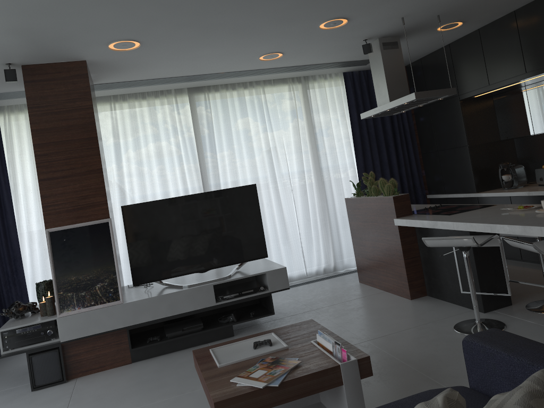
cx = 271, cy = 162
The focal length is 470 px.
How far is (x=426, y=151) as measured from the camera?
6260mm

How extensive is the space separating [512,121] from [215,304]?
3937 millimetres

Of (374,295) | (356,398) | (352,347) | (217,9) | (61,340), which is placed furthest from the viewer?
(374,295)

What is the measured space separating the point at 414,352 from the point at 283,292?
2.43 meters

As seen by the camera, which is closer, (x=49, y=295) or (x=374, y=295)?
(x=49, y=295)

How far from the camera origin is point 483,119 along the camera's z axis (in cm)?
559

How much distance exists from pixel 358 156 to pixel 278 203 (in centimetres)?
126

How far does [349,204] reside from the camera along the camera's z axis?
5.24 meters

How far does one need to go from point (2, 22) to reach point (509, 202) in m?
4.89

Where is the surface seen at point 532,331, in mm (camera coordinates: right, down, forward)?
(1760, 1142, 3169)

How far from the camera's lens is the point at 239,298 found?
13.4 ft

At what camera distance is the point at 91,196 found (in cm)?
388

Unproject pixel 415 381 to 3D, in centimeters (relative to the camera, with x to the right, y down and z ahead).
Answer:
(84, 128, 273)

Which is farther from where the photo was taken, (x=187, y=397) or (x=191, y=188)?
(x=191, y=188)

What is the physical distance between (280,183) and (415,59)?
2399mm

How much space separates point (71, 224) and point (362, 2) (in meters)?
2.92

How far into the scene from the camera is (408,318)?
3.83 metres

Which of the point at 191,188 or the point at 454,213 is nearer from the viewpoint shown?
the point at 454,213

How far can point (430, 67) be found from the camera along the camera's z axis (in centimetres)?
595

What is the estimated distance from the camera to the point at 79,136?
3.89 metres

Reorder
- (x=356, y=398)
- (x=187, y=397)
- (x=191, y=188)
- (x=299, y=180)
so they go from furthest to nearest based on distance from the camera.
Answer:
(x=299, y=180) > (x=191, y=188) > (x=187, y=397) > (x=356, y=398)

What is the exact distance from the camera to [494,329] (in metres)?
2.02

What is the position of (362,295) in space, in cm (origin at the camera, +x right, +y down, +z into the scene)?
(92, 135, 476)
